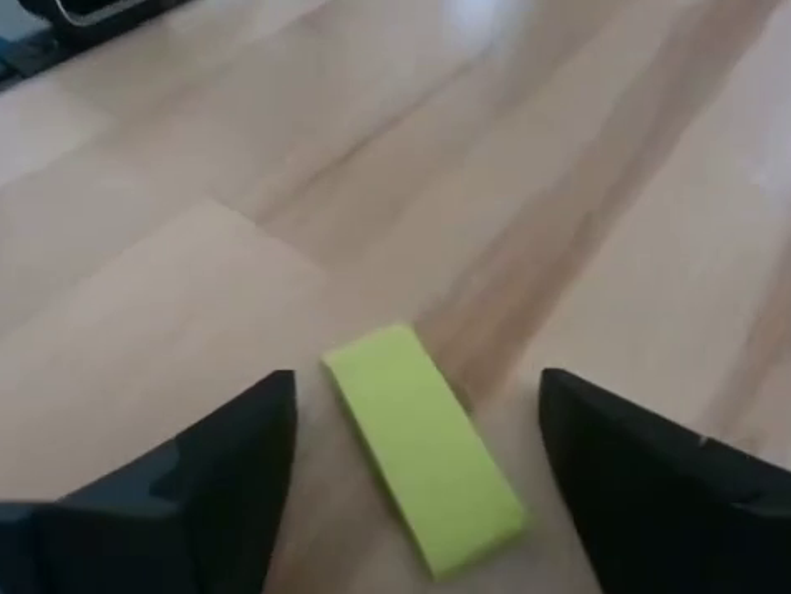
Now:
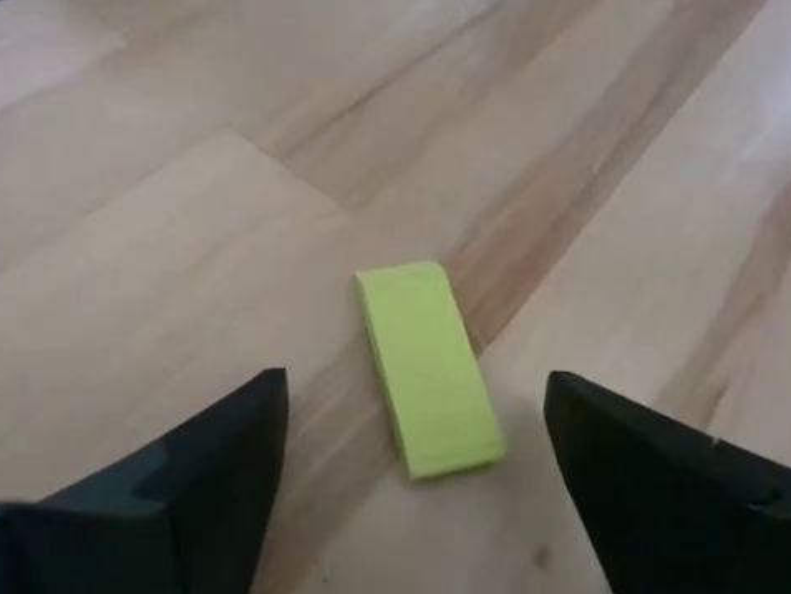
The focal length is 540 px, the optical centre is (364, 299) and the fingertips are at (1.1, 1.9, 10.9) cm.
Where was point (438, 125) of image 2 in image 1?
[426, 174]
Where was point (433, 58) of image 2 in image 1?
[421, 108]
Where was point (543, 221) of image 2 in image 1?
[538, 267]
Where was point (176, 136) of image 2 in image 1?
[159, 208]
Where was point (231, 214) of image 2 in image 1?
[209, 283]
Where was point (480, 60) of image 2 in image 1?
[471, 106]
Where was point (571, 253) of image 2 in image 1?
[568, 300]
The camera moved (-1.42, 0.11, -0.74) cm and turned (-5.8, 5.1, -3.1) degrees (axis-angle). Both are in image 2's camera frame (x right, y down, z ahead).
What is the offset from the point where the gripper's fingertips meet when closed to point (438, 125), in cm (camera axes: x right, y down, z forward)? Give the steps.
In image 1: (426, 174)
Lens distortion: small
Without the rotation = (426, 174) rotated by (5.8, -5.1, 3.1) degrees = (387, 118)
Parallax in x = 387 - 438 = -51 px
Pixels from centre = 387 - 364 = 23 px
Depth = (focal length · move right - pixels from centre · move ahead) / parallax = (540 · (-1.42) - 23 · (-0.74)) / (-51) = (-766.8 - (-17.02)) / (-51) = -749.78 / (-51) = 14.7 cm
Right of the camera = (x - centre x) · depth / focal length = (438 - 364) · 14.7 / 540 = 2.0 cm
Down from the camera = (y - centre y) · depth / focal length = (125 - 299) · 14.7 / 540 = -4.7 cm
From the fingertips = (right, down, depth) - fingertips = (2.0, -4.7, 14.7) - (1.1, 1.9, 10.9) = (0.9, -6.6, 3.8) cm
Would the fingertips close on that exact spot? no
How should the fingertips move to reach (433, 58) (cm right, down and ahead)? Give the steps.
In image 1: (421, 108)
Lens distortion: small
Without the rotation = (421, 108) rotated by (5.8, -5.1, 3.1) degrees = (386, 48)
Parallax in x = 386 - 433 = -47 px
Pixels from centre = 386 - 364 = 22 px
Depth = (focal length · move right - pixels from centre · move ahead) / parallax = (540 · (-1.42) - 22 · (-0.74)) / (-47) = (-766.8 - (-16.28)) / (-47) = -750.52 / (-47) = 16.0 cm
Right of the camera = (x - centre x) · depth / focal length = (433 - 364) · 16.0 / 540 = 2.0 cm
Down from the camera = (y - centre y) · depth / focal length = (58 - 299) · 16.0 / 540 = -7.1 cm
From the fingertips = (right, down, depth) - fingertips = (2.0, -7.1, 16.0) - (1.1, 1.9, 10.9) = (0.9, -9.0, 5.1) cm
Would the fingertips close on that exact spot? no
